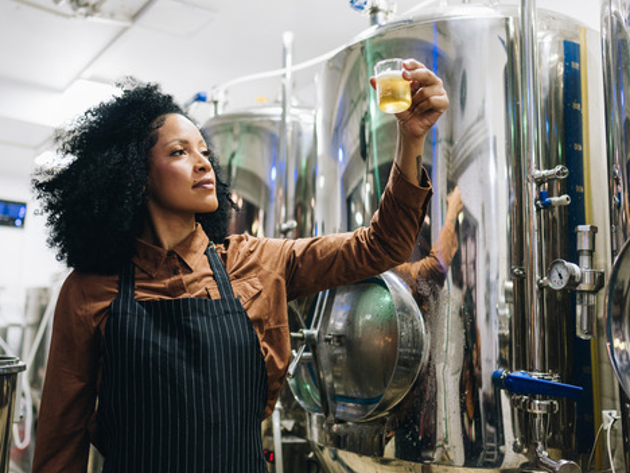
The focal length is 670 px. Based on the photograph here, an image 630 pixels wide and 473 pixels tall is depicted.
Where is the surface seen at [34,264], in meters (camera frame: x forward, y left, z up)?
(7.11, 3.04, -0.31)

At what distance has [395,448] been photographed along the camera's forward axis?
158cm

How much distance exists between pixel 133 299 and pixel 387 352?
1.97 ft

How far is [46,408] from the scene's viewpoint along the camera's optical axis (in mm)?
1331

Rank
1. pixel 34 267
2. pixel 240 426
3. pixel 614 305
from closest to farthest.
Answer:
pixel 614 305 < pixel 240 426 < pixel 34 267

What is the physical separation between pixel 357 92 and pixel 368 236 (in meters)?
0.57

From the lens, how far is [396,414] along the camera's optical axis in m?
1.59

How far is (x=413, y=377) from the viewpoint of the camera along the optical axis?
156 centimetres

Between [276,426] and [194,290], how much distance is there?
3.00ft

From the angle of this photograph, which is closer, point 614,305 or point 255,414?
point 614,305

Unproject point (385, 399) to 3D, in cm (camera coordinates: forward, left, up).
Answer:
(157, -16, -38)

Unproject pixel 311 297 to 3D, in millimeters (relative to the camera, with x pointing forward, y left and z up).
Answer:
(1896, 11, -172)

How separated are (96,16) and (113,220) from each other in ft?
8.39

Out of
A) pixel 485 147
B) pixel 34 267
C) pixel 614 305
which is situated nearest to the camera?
pixel 614 305

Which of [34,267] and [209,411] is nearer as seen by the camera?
[209,411]

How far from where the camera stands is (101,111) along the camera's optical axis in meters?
1.69

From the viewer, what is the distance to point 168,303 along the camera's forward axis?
4.44 ft

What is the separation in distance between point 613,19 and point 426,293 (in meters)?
0.69

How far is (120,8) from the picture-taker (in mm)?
3647

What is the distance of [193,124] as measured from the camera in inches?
66.0

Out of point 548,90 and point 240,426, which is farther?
point 548,90

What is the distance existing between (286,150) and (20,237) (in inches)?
224

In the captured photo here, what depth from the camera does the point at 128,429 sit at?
1287mm
